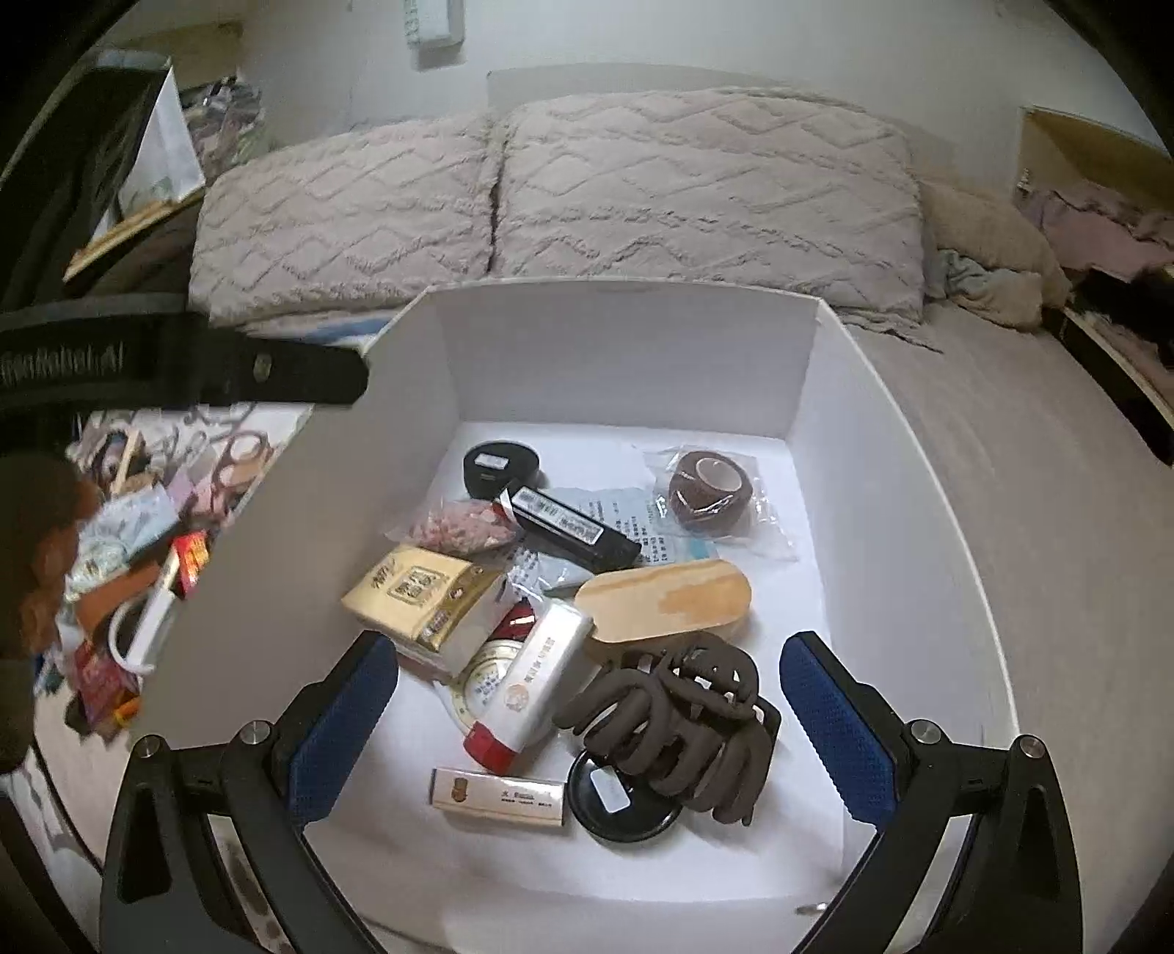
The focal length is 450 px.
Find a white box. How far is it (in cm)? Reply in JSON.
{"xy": [593, 372], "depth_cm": 30.3}
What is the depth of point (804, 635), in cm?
10.0
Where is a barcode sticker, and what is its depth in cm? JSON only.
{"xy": [527, 501], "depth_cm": 24.0}
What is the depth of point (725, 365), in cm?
28.2
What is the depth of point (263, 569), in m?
0.147
